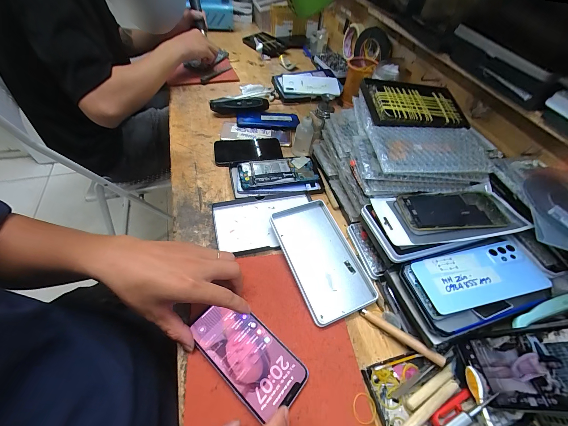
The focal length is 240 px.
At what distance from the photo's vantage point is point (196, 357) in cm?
29.1

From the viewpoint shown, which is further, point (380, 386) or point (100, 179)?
point (100, 179)

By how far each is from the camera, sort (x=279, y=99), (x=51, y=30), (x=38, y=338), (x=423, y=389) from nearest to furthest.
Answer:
(x=38, y=338)
(x=423, y=389)
(x=51, y=30)
(x=279, y=99)

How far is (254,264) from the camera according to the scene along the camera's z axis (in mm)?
373

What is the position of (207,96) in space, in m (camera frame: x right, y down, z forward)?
(-0.198, -0.300, 0.631)

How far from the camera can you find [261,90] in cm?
66.4

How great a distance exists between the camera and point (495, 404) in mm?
272

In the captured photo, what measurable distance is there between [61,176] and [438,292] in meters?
1.618

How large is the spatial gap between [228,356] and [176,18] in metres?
0.901

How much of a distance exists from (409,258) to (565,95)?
257 millimetres

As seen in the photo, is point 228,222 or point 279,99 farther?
point 279,99

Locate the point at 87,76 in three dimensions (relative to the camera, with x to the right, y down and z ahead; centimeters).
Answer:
(-36.7, -25.5, 45.7)

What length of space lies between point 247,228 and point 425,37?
0.490m

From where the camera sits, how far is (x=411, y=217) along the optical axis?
1.146 feet

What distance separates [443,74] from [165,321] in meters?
0.620

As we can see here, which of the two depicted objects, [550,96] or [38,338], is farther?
[550,96]

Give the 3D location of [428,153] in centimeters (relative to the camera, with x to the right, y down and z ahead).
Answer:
(20.3, -8.3, 34.4)

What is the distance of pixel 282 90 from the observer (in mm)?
654

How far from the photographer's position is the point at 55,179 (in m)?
1.212

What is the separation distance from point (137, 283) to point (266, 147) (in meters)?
0.386

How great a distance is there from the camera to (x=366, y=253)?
0.390 meters

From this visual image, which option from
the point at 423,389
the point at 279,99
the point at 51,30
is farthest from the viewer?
the point at 279,99

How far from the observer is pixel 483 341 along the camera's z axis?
11.54 inches
